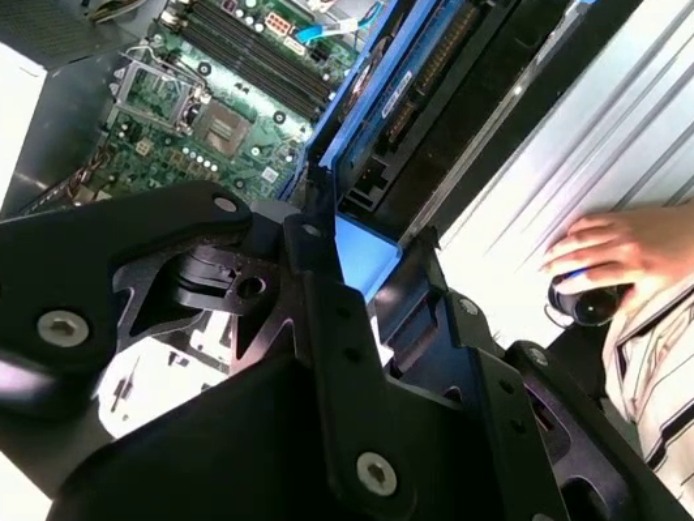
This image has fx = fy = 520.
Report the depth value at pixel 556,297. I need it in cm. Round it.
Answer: About 54 cm
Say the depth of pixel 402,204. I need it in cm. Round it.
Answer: About 15 cm
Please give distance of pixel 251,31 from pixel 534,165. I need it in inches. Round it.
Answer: About 11 in
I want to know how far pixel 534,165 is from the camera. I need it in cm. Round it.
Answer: About 50 cm
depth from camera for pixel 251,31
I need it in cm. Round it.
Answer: About 42 cm
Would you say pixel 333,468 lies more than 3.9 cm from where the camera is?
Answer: Yes
